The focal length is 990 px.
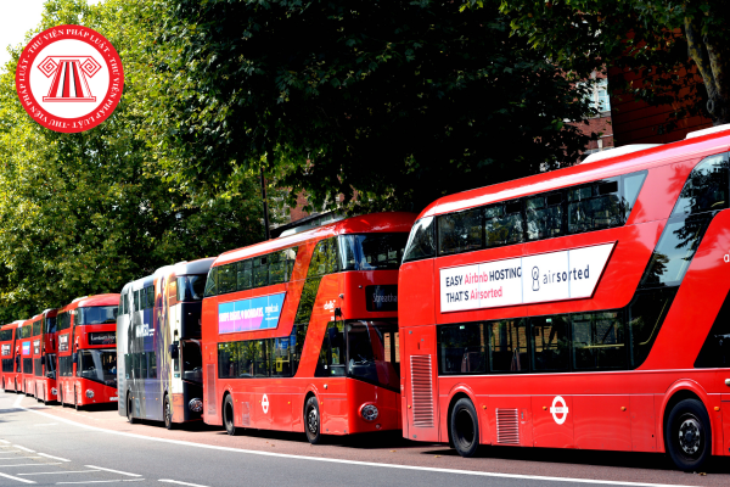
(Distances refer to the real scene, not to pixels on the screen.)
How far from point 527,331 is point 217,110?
985 cm

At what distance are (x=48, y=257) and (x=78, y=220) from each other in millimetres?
2176

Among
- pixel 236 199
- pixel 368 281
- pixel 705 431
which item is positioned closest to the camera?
pixel 705 431

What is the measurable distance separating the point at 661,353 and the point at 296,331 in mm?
9730

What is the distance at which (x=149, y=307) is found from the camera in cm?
2900

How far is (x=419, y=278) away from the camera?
16281 millimetres

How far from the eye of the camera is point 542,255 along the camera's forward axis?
13.6m

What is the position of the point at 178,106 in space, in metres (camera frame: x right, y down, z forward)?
(-4.12, -3.02, 21.88)

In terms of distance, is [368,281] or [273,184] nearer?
[368,281]

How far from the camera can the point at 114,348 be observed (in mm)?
39625

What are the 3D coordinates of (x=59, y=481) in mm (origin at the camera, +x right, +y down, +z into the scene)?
(-4182, 3251, 13547)

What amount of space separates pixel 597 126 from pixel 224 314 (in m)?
17.2

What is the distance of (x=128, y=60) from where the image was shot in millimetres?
33125

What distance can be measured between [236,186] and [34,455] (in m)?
8.52

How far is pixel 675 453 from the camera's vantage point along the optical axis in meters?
11.4

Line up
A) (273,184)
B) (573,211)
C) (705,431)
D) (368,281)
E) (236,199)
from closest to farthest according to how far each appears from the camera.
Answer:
(705,431), (573,211), (368,281), (273,184), (236,199)

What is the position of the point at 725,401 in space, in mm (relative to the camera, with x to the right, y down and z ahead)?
(3904, 1705, 10727)

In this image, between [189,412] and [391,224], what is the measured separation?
33.2 feet

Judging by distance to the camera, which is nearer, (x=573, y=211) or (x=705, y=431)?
(x=705, y=431)

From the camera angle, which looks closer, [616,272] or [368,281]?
[616,272]

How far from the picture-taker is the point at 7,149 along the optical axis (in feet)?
159

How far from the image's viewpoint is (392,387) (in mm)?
18062

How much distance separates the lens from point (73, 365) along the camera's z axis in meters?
40.3
